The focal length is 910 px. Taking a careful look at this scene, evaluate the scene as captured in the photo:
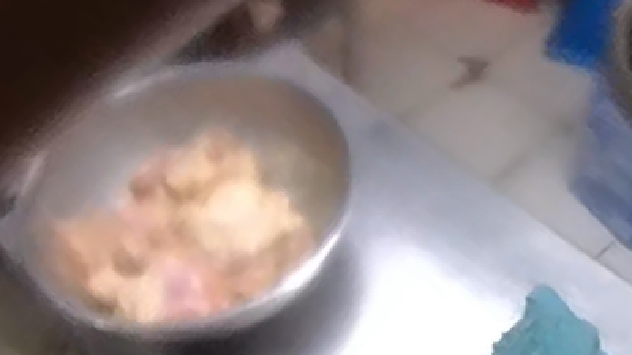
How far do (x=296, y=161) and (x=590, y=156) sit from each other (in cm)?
117.4

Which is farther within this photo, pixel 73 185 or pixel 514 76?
pixel 514 76

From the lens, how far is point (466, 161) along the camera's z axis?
8.396ft

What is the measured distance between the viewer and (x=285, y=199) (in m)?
0.899

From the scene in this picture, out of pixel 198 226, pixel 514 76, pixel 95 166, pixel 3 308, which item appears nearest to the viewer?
pixel 198 226

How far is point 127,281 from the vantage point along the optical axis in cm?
81.5

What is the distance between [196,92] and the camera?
3.176 feet

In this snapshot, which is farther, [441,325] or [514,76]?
[514,76]

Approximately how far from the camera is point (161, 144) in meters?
0.971

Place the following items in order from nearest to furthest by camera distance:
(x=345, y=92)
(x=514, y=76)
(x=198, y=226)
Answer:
(x=198, y=226)
(x=345, y=92)
(x=514, y=76)

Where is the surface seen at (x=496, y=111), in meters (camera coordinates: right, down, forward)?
(0.503, -0.184, 2.540)

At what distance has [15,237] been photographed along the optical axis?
0.867 meters

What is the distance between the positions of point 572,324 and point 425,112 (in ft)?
5.870

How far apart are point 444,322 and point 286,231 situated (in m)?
0.372

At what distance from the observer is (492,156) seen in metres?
2.557

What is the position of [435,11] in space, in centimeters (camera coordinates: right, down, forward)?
(32.1, -44.7, 247.4)

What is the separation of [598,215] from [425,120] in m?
0.725

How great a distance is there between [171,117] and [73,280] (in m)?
0.202

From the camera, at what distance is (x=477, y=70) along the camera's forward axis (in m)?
2.522

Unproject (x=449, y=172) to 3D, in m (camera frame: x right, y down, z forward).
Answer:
(0.151, -0.005, 1.033)

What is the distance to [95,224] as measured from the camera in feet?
2.994

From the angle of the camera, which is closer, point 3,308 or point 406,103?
point 3,308

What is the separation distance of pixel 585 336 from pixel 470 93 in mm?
1790
